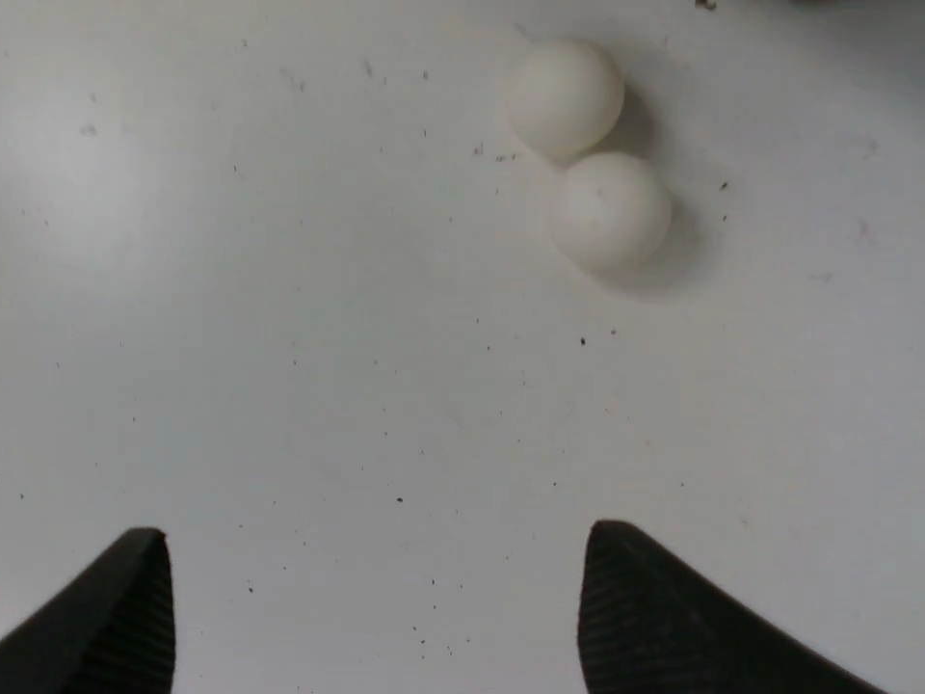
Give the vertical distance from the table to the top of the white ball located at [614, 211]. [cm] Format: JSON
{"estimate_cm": 3.7}
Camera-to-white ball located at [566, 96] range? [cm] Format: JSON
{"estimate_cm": 29.2}
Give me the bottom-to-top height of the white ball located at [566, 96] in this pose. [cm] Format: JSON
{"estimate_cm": 3.7}
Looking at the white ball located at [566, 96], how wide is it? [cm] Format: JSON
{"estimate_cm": 3.8}
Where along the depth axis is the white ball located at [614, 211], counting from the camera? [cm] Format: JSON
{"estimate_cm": 28.6}
